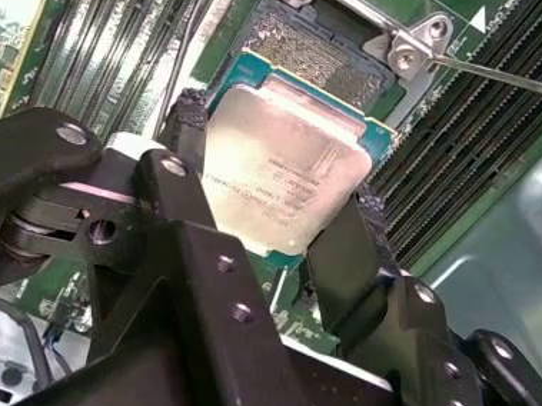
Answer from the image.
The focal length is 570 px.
Prompt: Which is further off, the cpu near (x=288, y=162) or the thin metal locking lever near (x=528, y=86)?
Response: the thin metal locking lever

Prompt: Between the spot at (x=90, y=90) and the spot at (x=362, y=195), what's closest to the camera?
Response: the spot at (x=362, y=195)

Prompt: what depth is the spot at (x=422, y=260) at
A rough figure will do.
Response: about 23 cm

Prompt: What's the depth to the spot at (x=479, y=179)? A rough figure will do.
Response: about 21 cm

Prompt: Is the gap between the camera and the spot at (x=291, y=262) smaller than 30 cm? Answer yes or no.
Response: yes

Prompt: camera to the spot at (x=519, y=210) distance pls
A rough figure will do.
Response: about 21 cm

